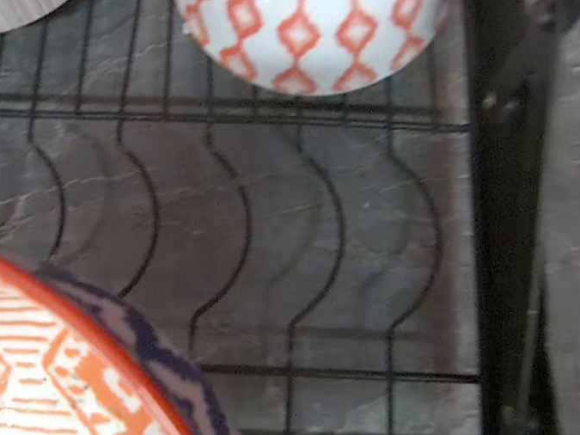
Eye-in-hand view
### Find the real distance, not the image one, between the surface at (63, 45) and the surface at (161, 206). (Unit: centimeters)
Around 8.6 centimeters

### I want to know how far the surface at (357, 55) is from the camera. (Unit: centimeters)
Around 21.4 centimeters

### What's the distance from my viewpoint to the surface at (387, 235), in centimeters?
Around 24.2 centimeters

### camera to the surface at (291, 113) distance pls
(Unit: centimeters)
Around 25.5 centimeters

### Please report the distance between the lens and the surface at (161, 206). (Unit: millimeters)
Around 241 millimeters

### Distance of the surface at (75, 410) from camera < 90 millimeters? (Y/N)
N

